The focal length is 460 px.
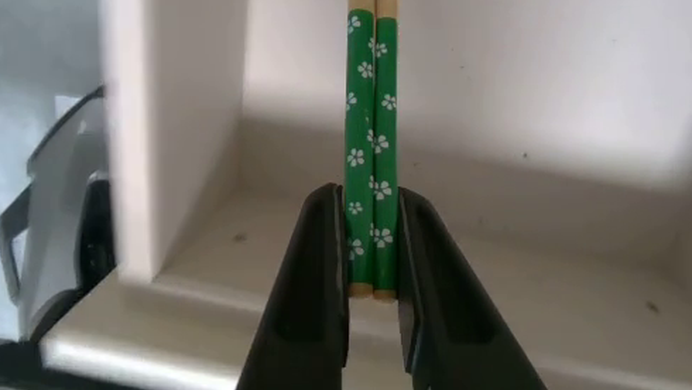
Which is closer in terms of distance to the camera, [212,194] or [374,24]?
[374,24]

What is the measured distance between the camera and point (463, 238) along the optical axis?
363mm

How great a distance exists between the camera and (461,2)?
313 mm

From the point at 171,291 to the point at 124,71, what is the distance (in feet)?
0.366

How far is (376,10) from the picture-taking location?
159mm

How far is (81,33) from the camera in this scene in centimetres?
67.4

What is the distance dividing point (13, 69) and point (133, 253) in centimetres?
66.1

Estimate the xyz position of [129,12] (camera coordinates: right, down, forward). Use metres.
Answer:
(-0.091, -0.077, 0.193)

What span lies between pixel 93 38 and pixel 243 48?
0.487 m

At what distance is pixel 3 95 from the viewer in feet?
2.382

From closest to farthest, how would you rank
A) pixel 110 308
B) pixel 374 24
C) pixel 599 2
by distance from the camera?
pixel 374 24 → pixel 110 308 → pixel 599 2

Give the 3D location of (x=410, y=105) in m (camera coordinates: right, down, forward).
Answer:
(0.046, -0.064, 0.333)

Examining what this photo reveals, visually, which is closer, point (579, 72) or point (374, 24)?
point (374, 24)

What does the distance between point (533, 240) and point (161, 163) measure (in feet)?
0.909

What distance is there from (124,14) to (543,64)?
262mm

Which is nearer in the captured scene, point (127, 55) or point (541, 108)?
point (127, 55)

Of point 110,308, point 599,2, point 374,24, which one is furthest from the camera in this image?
point 599,2

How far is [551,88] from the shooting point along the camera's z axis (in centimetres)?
32.5

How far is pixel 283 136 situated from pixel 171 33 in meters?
0.133

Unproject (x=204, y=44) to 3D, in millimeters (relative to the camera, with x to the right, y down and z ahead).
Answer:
(-80, -84, 258)

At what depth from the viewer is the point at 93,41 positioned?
67.7cm

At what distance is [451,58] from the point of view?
324mm

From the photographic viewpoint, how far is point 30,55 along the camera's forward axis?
69.5 cm
